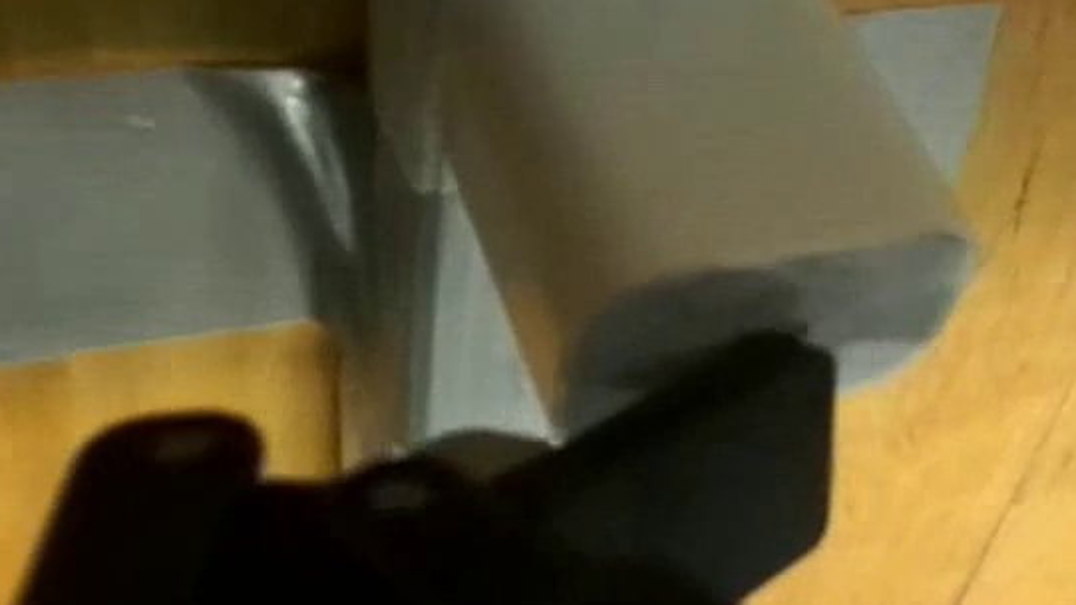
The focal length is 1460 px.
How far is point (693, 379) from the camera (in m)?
0.131
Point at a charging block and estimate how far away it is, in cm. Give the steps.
Pixel: (683, 108)
Endpoints: (467, 209), (917, 128)
Apparent size = √((917 − 467)² + (209 − 128)²) = 457 px
Real size ≈ 4.5 cm
Depth = focal length × real size ÷ apparent size = 1460 × 4.5 ÷ 457 = 14.4 cm
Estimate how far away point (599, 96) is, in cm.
13.7
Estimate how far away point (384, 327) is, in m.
0.196
